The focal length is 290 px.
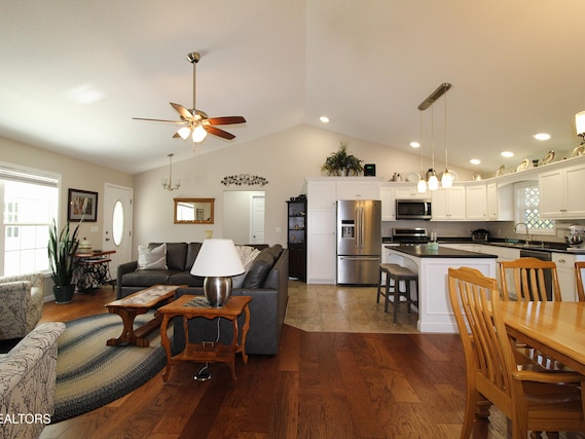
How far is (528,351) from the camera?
81.2 inches

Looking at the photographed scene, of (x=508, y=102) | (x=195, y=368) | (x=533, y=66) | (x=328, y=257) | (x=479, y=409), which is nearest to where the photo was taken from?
(x=479, y=409)

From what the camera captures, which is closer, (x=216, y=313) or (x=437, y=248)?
(x=216, y=313)

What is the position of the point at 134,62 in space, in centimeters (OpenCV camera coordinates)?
(-167, -166, 298)

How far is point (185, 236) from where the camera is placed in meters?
6.77

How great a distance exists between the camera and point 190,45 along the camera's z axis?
299 centimetres

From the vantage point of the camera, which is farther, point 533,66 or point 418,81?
point 418,81

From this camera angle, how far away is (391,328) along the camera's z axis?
337cm

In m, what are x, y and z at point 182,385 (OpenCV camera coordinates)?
(-0.83, 1.25, 2.14)

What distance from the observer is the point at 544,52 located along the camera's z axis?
2.69m

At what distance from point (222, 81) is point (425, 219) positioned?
4.64 meters

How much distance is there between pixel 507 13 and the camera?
7.95 ft

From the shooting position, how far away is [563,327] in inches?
57.2

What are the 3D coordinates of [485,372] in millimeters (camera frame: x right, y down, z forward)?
(1017, 808, 1528)

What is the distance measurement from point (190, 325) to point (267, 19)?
3180 millimetres

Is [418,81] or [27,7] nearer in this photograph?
[27,7]

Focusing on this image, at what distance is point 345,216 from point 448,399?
3846 millimetres

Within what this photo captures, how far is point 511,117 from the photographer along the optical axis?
3.86 m

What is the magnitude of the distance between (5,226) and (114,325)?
2312 millimetres

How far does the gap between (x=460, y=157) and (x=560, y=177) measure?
1.88m

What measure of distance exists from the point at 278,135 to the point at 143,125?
3.10 metres

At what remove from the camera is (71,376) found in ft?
7.15

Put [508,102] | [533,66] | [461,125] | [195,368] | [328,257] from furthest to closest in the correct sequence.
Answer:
[328,257], [461,125], [508,102], [533,66], [195,368]
